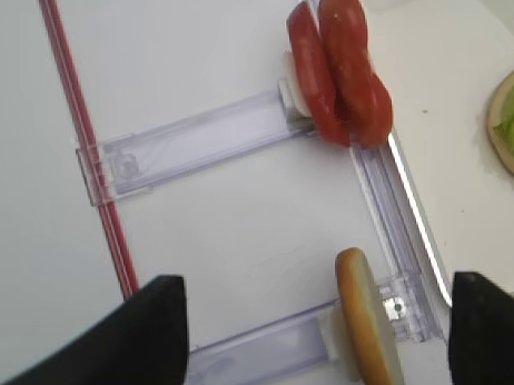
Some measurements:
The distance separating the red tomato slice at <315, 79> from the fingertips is 19.2 cm.
